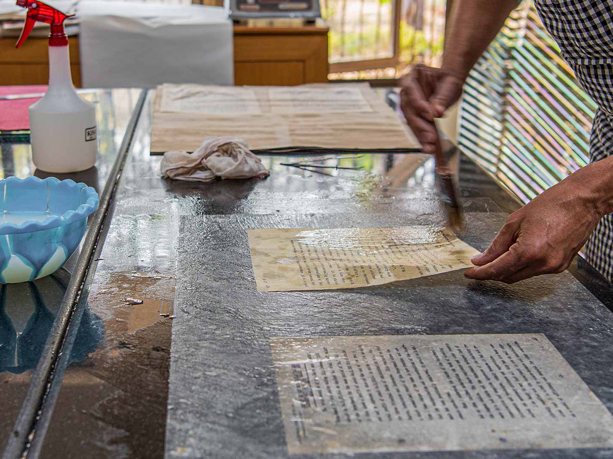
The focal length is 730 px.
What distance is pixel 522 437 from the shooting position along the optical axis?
550mm

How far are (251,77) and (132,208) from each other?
169 cm

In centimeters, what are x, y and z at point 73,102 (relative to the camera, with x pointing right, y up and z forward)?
(-38, 21, 121)

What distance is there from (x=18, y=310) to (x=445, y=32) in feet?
7.72

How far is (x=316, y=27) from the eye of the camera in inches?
104

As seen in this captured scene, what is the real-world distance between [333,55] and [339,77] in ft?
0.46

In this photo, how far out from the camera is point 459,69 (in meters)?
1.20

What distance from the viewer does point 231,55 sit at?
102 inches

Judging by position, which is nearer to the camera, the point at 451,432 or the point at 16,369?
the point at 451,432

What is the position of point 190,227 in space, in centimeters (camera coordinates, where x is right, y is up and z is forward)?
(-16, 0, 99)

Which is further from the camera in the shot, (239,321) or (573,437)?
(239,321)

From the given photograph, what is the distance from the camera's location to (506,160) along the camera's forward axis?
2.69 metres

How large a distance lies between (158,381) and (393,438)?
217 mm

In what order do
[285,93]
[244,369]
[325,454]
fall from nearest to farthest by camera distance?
1. [325,454]
2. [244,369]
3. [285,93]

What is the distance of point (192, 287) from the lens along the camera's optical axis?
2.65 feet

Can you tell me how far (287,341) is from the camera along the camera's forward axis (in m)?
0.70

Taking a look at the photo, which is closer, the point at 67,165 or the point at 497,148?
the point at 67,165

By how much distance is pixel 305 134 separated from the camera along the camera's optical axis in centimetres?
149

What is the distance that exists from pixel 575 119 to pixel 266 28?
1.12m

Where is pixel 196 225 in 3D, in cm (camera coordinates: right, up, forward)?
(-15, 0, 100)

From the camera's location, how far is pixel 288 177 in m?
1.26

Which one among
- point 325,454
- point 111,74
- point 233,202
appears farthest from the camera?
point 111,74

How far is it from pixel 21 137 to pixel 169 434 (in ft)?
3.47
